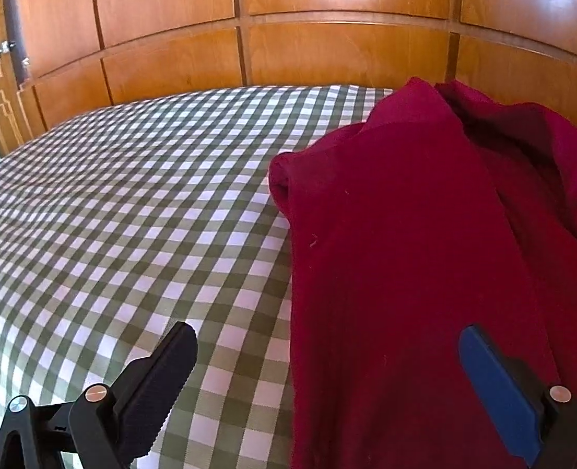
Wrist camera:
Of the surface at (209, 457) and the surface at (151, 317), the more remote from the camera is the surface at (151, 317).
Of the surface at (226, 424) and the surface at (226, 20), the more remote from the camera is the surface at (226, 20).
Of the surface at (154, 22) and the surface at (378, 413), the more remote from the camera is the surface at (154, 22).
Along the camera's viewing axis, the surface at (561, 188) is 8.5 inches out.
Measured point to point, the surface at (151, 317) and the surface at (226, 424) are 3.8 inches apart.
